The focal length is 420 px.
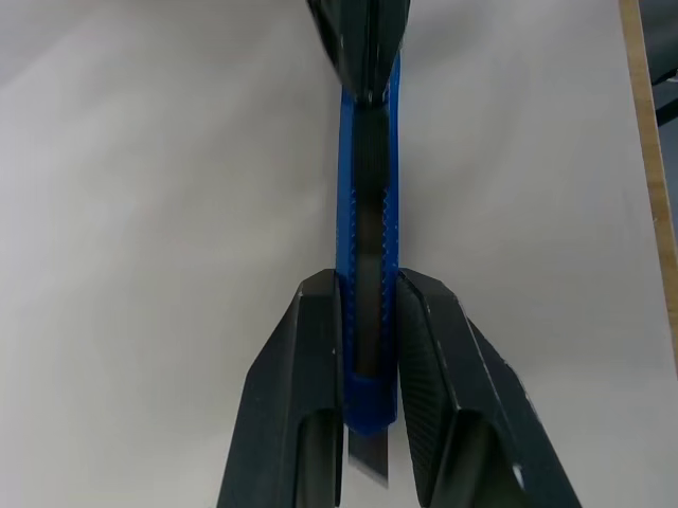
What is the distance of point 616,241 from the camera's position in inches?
3.93

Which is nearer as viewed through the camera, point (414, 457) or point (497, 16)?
point (414, 457)

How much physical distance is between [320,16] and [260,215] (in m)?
0.051

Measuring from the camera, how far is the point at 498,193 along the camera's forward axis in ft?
0.348

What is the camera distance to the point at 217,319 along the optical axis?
0.356 feet

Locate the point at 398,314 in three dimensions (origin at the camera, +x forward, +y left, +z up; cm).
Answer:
(8.7, -1.2, -1.2)

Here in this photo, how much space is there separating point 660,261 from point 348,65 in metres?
0.087

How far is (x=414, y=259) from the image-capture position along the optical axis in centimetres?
10.7

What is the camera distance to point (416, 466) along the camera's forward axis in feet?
0.239

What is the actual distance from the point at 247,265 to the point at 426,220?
0.048 metres

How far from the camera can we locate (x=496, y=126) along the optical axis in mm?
109

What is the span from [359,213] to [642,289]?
0.069 metres

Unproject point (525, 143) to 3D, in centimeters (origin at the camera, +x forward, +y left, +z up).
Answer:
(10.8, -4.9, 2.9)

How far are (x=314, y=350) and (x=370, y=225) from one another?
0.037m

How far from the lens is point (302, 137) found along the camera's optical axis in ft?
0.377

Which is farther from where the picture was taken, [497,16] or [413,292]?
[497,16]

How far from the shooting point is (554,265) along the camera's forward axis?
10.1 centimetres

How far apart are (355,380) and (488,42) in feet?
0.318

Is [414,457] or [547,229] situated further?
[547,229]

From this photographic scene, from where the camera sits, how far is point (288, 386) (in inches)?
2.42

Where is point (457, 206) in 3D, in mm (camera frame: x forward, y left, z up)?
(107, -30, 13)
